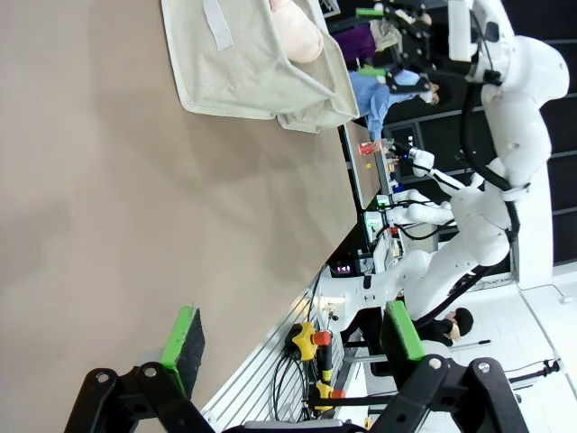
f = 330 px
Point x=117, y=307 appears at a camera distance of 241 millimeters.
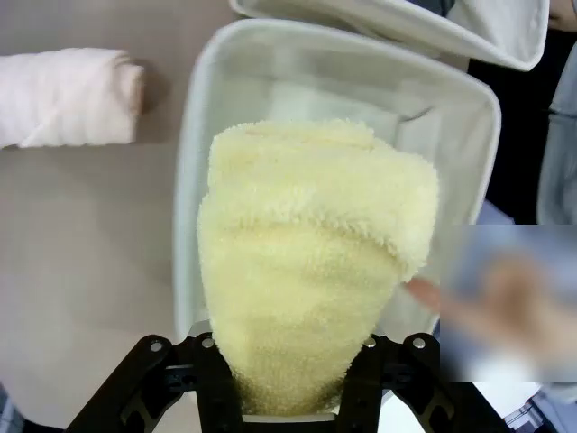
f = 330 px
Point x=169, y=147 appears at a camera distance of 271 millimeters.
